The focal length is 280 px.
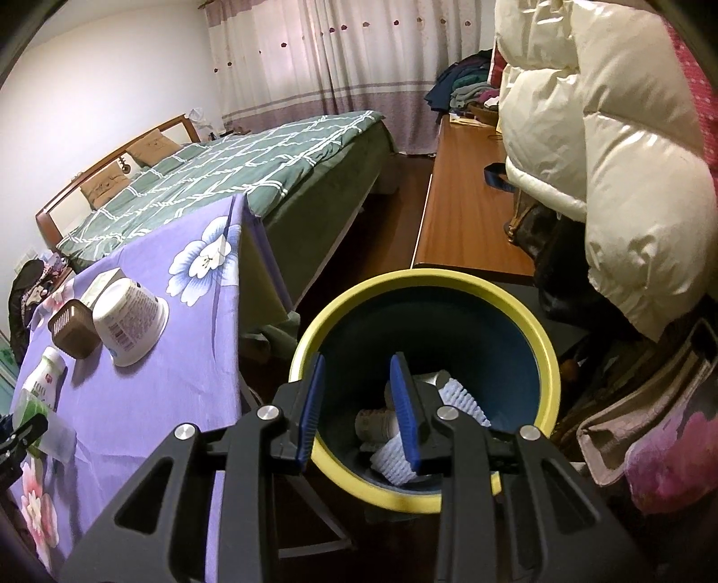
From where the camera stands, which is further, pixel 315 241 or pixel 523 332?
pixel 315 241

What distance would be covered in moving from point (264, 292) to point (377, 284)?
0.333 m

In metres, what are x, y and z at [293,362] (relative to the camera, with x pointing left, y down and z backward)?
(0.055, 0.060, -0.231)

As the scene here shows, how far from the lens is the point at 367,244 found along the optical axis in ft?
5.171

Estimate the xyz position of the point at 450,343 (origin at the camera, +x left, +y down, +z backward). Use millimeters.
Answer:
(-115, 61, -320)

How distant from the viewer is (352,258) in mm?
1490

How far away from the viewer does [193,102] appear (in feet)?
7.030

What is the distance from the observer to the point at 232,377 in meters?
0.169

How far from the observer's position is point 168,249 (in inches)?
12.38

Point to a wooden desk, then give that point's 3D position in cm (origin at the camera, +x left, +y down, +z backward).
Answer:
[466, 215], at (-25.4, -18.1, -58.3)

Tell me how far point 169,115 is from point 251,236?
2.905 m

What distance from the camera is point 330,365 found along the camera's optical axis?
0.892ft

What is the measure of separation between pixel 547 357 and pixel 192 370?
29.2cm

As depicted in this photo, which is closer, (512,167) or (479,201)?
(512,167)

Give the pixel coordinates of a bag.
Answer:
(637, 431)

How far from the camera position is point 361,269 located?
1.422 meters

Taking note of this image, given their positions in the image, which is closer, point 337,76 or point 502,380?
point 502,380

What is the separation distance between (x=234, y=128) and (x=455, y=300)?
3541 mm

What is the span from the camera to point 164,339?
210mm
